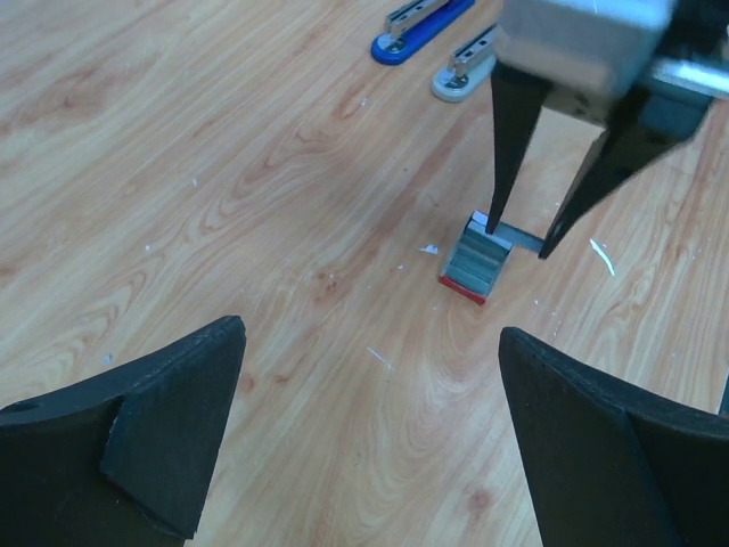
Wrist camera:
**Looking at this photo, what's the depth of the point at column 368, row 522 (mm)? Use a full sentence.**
Judging by eye, the point at column 368, row 522 is 254 mm from the camera.

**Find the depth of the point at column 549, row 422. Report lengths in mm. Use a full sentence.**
Seen from the camera, the point at column 549, row 422 lies at a depth of 106 mm.

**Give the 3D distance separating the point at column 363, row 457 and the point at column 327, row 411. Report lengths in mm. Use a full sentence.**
The point at column 327, row 411 lies at a distance from the point at column 363, row 457 of about 35 mm.

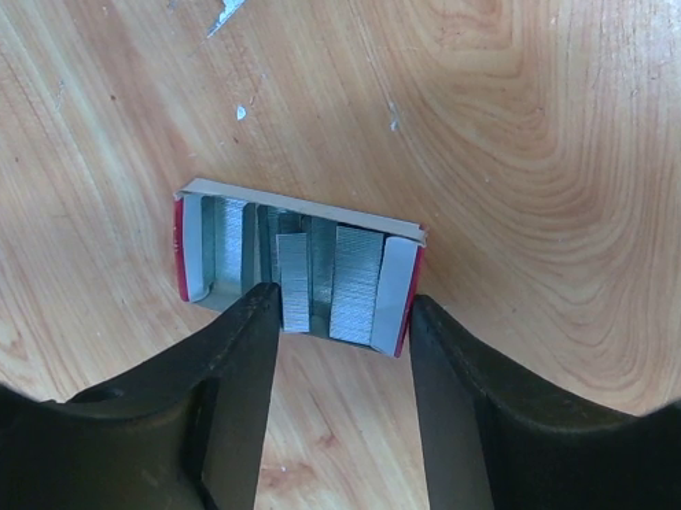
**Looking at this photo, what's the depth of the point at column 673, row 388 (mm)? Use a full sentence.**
Judging by eye, the point at column 673, row 388 is 144 mm from the camera.

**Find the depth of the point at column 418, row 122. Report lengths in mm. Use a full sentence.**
Seen from the camera, the point at column 418, row 122 lies at a depth of 127 mm.

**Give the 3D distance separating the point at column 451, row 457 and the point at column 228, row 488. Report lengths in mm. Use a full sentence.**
The point at column 228, row 488 lies at a distance from the point at column 451, row 457 of about 38 mm.

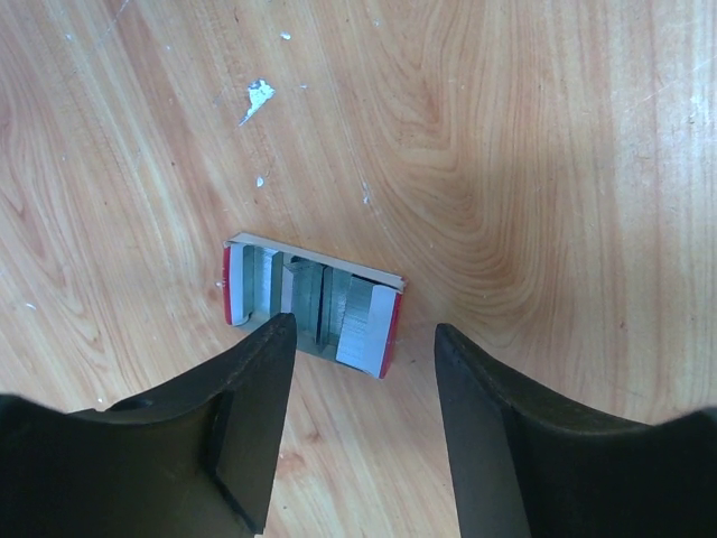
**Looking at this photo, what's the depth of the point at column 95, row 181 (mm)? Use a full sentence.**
Judging by eye, the point at column 95, row 181 is 183 mm from the camera.

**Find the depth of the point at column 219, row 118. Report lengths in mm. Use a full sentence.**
Seen from the camera, the point at column 219, row 118 lies at a depth of 150 mm.

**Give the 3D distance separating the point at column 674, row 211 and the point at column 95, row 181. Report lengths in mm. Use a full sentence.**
The point at column 95, row 181 lies at a distance from the point at column 674, row 211 of about 208 mm.

